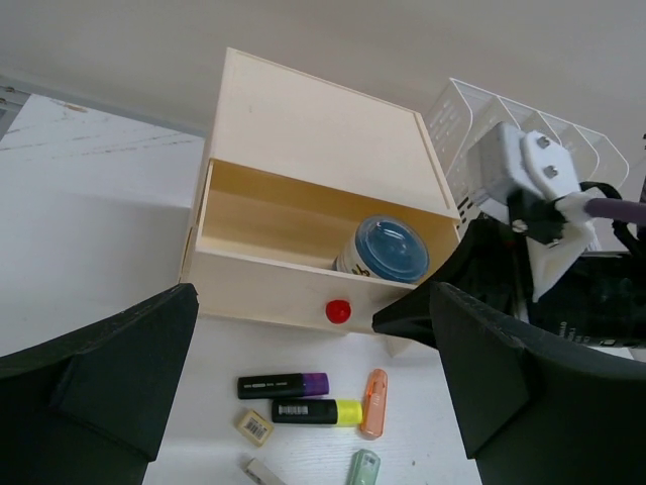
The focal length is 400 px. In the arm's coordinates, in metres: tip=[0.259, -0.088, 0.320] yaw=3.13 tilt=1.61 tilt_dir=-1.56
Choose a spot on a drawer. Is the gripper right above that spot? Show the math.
Drawer: at (308, 157)
Spot straight below the gripper: (190, 470)
Gap right in the picture: about 0.020 m
Gap up in the picture: about 0.187 m
Picture right, in the arm's axes = (cos(yaw), sin(yaw)) = (cos(3.13), sin(3.13)) = (-1.000, 0.012)
Picture up, in the arm's axes = (-sin(yaw), cos(yaw)) = (-0.012, -1.000)
Move = gap right * picture right + gap up * picture up = 0.020 * (-1.000, 0.012) + 0.187 * (-0.012, -1.000) = (-0.022, -0.187) m
Target = tip + move = (0.259, -0.088) + (-0.022, -0.187) = (0.237, -0.275) m
Distance to move = sqrt((-0.022)^2 + (-0.187)^2) = 0.188 m
Lined up (within 0.02 m)? 0.188 >= 0.02, so no
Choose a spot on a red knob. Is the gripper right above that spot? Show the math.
Red knob: at (337, 310)
Spot straight below the gripper: (190, 470)
Gap right in the picture: about 0.061 m
Gap up in the picture: about 0.071 m
Picture right, in the arm's axes = (cos(yaw), sin(yaw)) = (cos(3.13), sin(3.13)) = (-1.000, 0.012)
Picture up, in the arm's axes = (-sin(yaw), cos(yaw)) = (-0.012, -1.000)
Move = gap right * picture right + gap up * picture up = 0.061 * (-1.000, 0.012) + 0.071 * (-0.012, -1.000) = (-0.062, -0.070) m
Target = tip + move = (0.259, -0.088) + (-0.062, -0.070) = (0.197, -0.158) m
Distance to move = sqrt((-0.062)^2 + (-0.070)^2) = 0.094 m
Lined up (within 0.02 m)? 0.094 >= 0.02, so no
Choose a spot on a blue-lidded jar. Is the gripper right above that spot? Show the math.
Blue-lidded jar: at (385, 250)
Spot straight below the gripper: (190, 470)
Gap right in the picture: about 0.085 m
Gap up in the picture: about 0.109 m
Picture right, in the arm's axes = (cos(yaw), sin(yaw)) = (cos(3.13), sin(3.13)) = (-1.000, 0.012)
Picture up, in the arm's axes = (-sin(yaw), cos(yaw)) = (-0.012, -1.000)
Move = gap right * picture right + gap up * picture up = 0.085 * (-1.000, 0.012) + 0.109 * (-0.012, -1.000) = (-0.086, -0.108) m
Target = tip + move = (0.259, -0.088) + (-0.086, -0.108) = (0.173, -0.196) m
Distance to move = sqrt((-0.086)^2 + (-0.108)^2) = 0.138 m
Lined up (within 0.02 m)? 0.138 >= 0.02, so no
